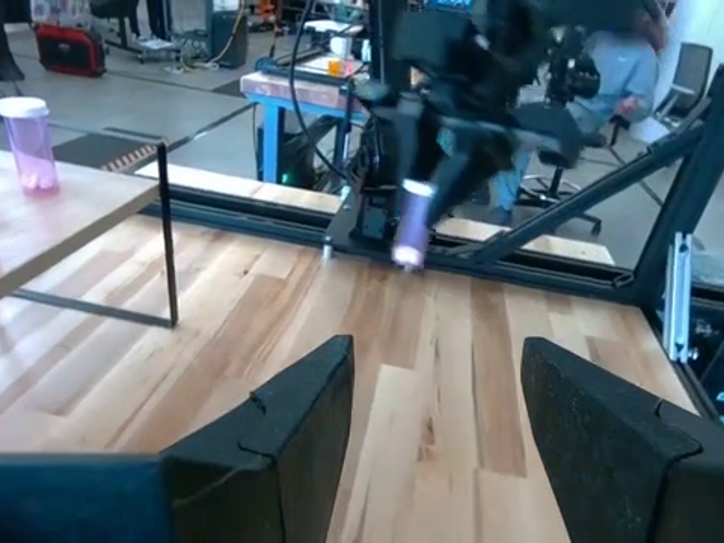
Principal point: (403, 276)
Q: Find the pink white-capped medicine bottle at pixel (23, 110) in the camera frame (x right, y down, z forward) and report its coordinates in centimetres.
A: (-25.8, -11.2, 32.9)
